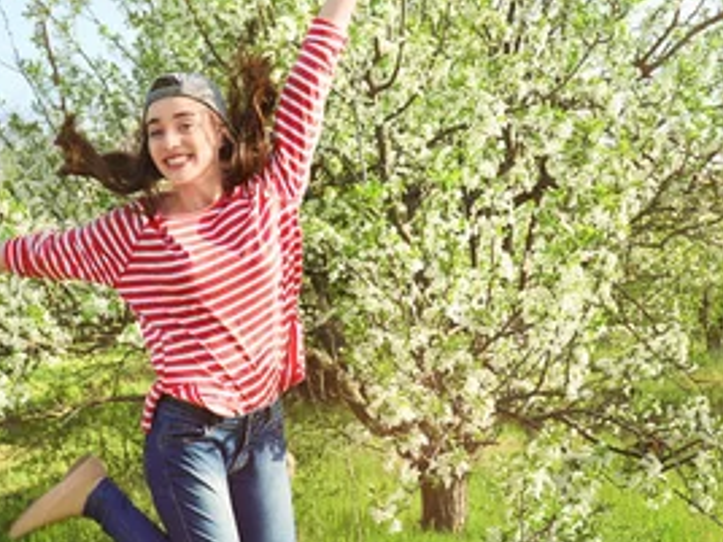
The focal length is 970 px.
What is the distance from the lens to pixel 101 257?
3.45 meters

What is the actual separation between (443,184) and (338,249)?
62cm

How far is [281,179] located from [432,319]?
4.86ft

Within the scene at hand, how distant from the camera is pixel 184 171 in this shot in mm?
3397

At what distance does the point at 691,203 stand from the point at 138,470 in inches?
164

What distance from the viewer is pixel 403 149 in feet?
17.1

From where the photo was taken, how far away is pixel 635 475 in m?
5.00

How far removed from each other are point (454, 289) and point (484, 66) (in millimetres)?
1250

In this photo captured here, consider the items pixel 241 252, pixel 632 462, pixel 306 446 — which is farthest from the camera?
pixel 306 446

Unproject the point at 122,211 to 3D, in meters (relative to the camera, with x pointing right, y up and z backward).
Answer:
(-0.88, 0.22, -3.50)

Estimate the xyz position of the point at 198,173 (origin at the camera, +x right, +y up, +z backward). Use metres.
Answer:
(-0.59, 0.35, -3.44)

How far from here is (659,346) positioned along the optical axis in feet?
19.4

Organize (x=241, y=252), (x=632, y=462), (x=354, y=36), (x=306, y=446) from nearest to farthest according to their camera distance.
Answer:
(x=241, y=252)
(x=354, y=36)
(x=632, y=462)
(x=306, y=446)

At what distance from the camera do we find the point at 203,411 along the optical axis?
3.40 metres

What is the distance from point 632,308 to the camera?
26.6 ft

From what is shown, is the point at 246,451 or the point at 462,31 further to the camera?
the point at 462,31

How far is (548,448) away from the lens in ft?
15.3

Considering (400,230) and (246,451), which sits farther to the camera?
(400,230)

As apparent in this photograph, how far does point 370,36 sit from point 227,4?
27.4 inches

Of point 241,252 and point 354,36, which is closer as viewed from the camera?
point 241,252

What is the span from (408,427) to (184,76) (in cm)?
254

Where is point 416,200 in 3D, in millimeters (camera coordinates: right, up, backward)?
(312, 407, -5867)

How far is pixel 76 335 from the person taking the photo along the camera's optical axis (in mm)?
5323
